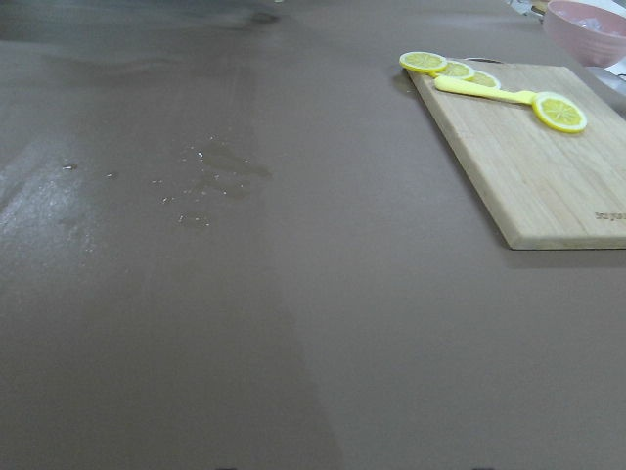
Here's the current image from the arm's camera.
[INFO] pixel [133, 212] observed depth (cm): 34.0
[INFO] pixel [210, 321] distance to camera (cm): 28.3
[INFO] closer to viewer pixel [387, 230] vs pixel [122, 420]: pixel [122, 420]
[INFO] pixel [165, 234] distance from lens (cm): 32.9
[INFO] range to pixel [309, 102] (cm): 49.4
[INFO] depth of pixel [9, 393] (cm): 23.6
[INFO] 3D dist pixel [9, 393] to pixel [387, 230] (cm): 26.9
